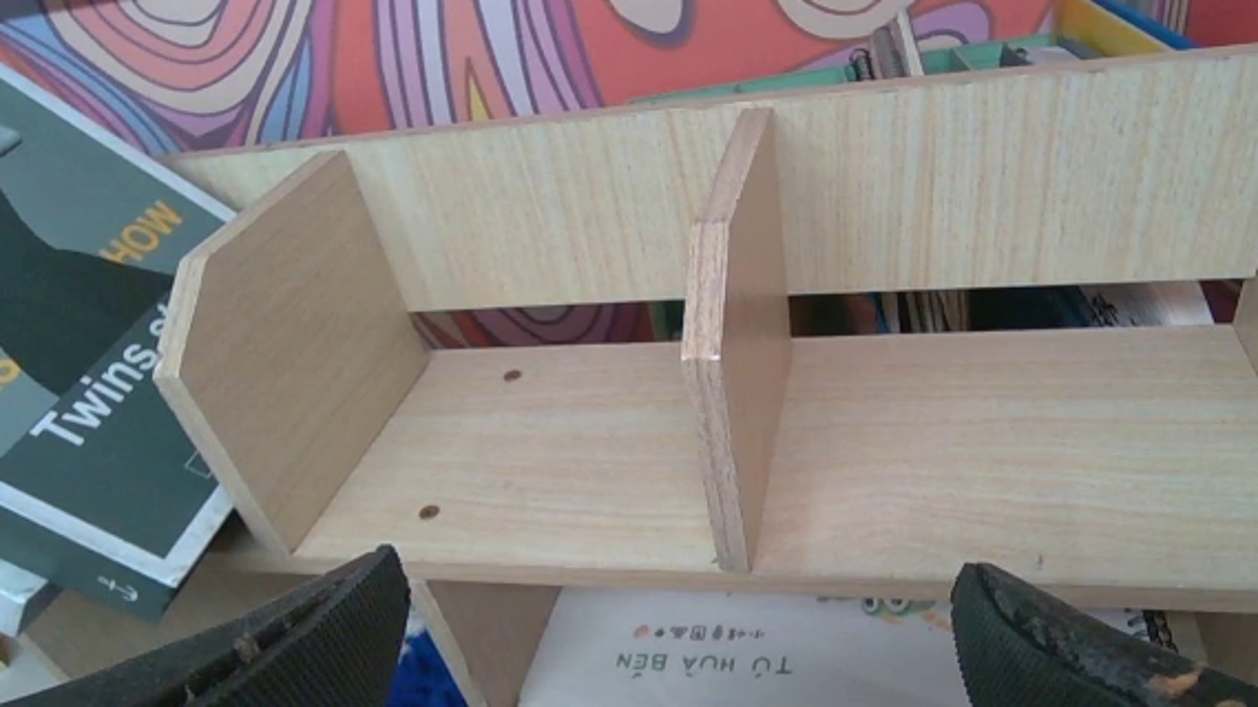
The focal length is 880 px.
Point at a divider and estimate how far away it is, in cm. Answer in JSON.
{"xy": [737, 352], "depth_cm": 26.9}
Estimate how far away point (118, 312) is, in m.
0.339
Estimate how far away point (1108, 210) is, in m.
0.326
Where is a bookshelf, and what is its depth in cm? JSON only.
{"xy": [1179, 469], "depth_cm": 30.0}
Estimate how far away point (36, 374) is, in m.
0.310
